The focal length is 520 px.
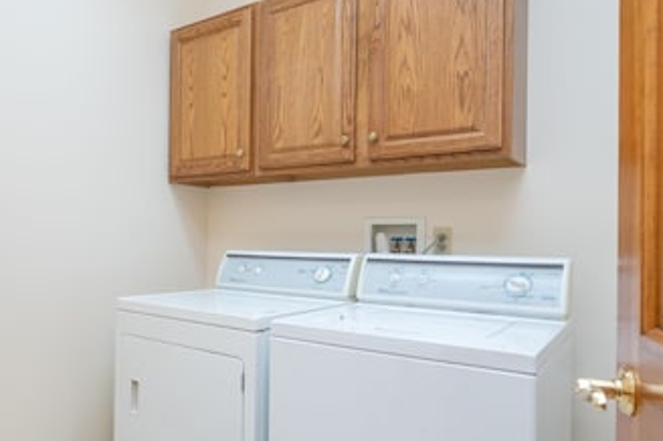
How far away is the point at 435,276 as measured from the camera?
6.28 ft

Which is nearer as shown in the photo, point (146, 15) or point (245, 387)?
point (245, 387)

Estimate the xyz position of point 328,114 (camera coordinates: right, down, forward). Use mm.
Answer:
(-33, -400, 2066)

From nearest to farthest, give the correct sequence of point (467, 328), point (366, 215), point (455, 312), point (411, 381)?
point (411, 381) < point (467, 328) < point (455, 312) < point (366, 215)

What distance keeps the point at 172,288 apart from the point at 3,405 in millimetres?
975

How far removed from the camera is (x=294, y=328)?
144 centimetres

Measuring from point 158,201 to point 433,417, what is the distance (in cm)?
171

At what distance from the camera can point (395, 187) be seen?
228 centimetres

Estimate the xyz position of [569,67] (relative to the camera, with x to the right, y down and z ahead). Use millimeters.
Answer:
(778, -510, 2028)

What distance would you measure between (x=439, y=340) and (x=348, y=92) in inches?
42.1

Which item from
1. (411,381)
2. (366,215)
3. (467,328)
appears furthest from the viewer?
(366,215)

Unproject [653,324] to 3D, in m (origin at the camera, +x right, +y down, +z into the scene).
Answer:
(0.40, 0.14, 0.76)

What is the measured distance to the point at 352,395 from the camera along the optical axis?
1328 millimetres

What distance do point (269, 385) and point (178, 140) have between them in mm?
1415

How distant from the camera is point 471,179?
2.16 m

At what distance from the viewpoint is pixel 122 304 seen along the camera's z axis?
1.81 m

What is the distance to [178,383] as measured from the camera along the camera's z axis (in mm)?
1632

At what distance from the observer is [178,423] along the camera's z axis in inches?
64.1

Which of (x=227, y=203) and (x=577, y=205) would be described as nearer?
(x=577, y=205)

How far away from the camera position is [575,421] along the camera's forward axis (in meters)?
1.95

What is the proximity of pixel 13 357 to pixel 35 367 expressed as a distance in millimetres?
108

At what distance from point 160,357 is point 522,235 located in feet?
4.49

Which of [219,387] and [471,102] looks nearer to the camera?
[219,387]
